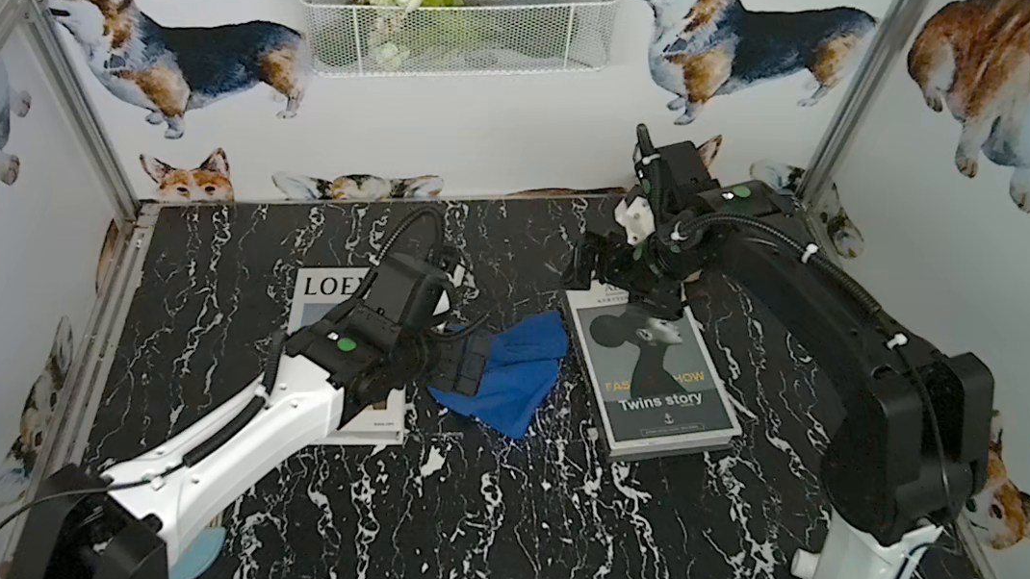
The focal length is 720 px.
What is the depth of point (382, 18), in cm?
88.4
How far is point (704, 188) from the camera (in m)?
0.716
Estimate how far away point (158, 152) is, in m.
1.191
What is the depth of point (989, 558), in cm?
90.4
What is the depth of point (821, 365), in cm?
56.0
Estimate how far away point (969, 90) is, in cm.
92.3
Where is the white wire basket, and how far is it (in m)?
(560, 9), 0.856 m
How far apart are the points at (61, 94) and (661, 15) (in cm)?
87.7
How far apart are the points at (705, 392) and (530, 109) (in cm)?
50.1
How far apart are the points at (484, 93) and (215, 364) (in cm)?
57.7
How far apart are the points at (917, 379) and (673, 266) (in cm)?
26.3
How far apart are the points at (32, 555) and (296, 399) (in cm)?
19.2
